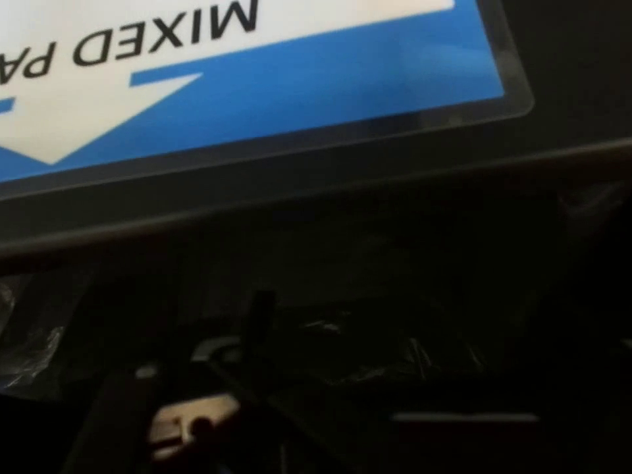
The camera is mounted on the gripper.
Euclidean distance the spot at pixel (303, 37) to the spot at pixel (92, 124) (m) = 0.08
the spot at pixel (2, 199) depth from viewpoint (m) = 0.16
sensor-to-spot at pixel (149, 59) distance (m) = 0.17
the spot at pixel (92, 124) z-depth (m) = 0.16
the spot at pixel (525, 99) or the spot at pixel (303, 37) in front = spot at pixel (525, 99)
